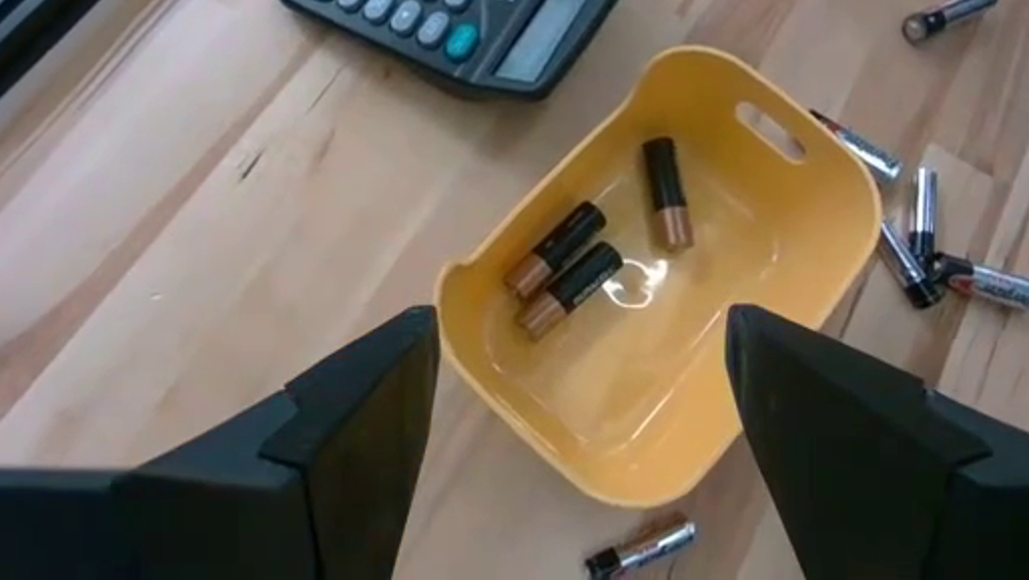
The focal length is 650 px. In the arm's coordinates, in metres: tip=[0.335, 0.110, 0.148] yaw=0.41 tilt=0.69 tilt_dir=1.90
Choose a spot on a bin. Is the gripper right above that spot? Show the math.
Bin: at (767, 277)
Spot straight below the gripper: (535, 405)
Error right in the image ≈ 0.100 m
Error up in the image ≈ 0.052 m
Image right, in the arm's axes = (cos(yaw), sin(yaw)) = (cos(0.41), sin(0.41)) = (0.917, 0.399)
Image up, in the arm's axes = (-sin(yaw), cos(yaw)) = (-0.399, 0.917)
Move = error right · image right + error up · image up = 0.100 · (0.917, 0.399) + 0.052 · (-0.399, 0.917) = (0.071, 0.088) m
New position = tip + move = (0.335, 0.110) + (0.071, 0.088) = (0.406, 0.198) m
Length of the move = √(0.071² + 0.088²) = 0.113 m
Lined up (within 0.02 m)? 0.113 ≥ 0.02, so no
